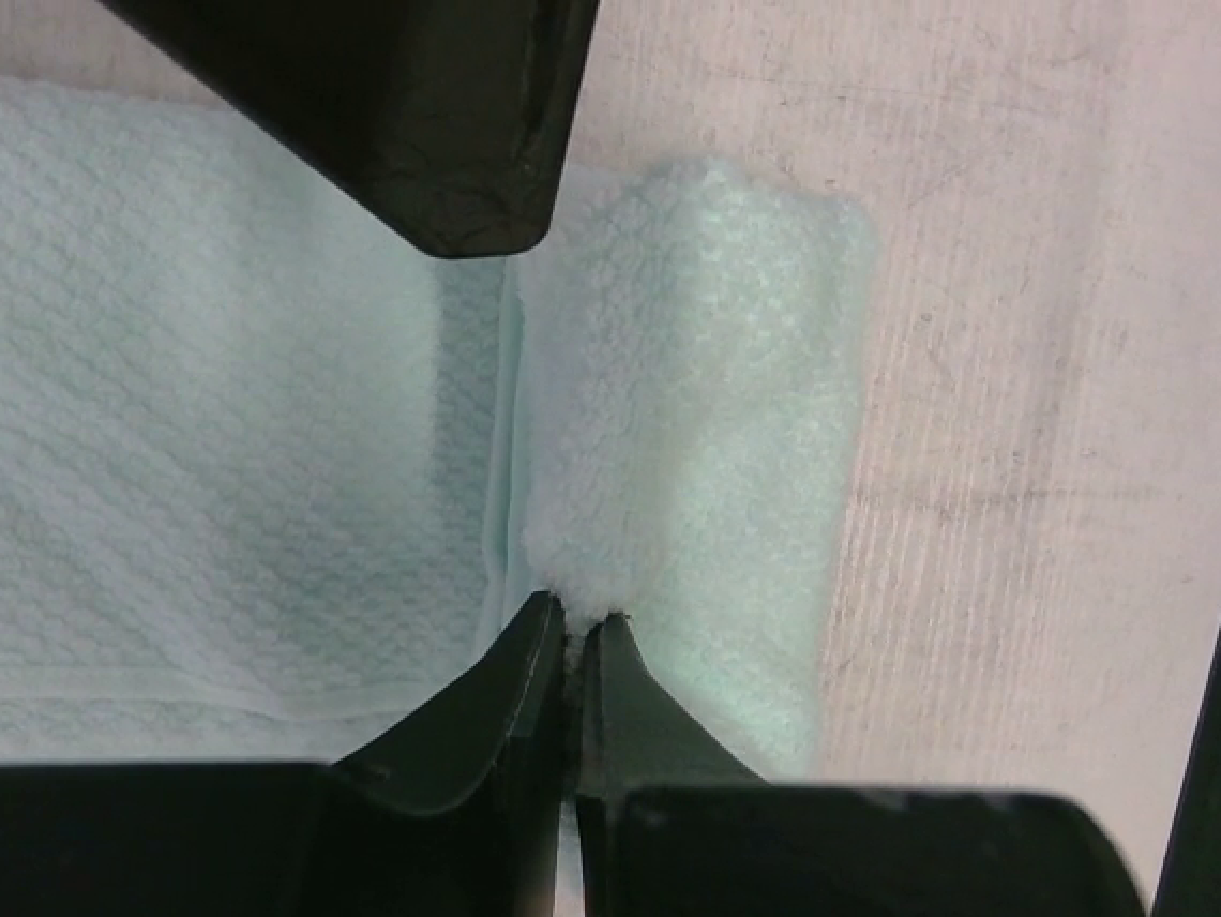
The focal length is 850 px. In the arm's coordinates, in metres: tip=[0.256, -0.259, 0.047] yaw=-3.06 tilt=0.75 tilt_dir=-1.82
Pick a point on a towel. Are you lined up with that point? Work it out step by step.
Towel: pixel (258, 459)
Spot straight below the gripper: (537, 575)
Gap right in the picture: about -0.054 m
Gap up in the picture: about 0.026 m
Picture right, in the arm's axes = (cos(yaw), sin(yaw)) = (cos(-3.06), sin(-3.06)) = (-0.997, -0.082)
Picture up, in the arm's axes = (-sin(yaw), cos(yaw)) = (0.082, -0.997)
Move = gap right * picture right + gap up * picture up = -0.054 * (-0.997, -0.082) + 0.026 * (0.082, -0.997) = (0.056, -0.021) m
New position = tip + move = (0.256, -0.259) + (0.056, -0.021) = (0.312, -0.280) m
Distance to move = sqrt(0.056^2 + (-0.021)^2) = 0.060 m
Lined up (within 0.02 m)? 0.060 >= 0.02, so no
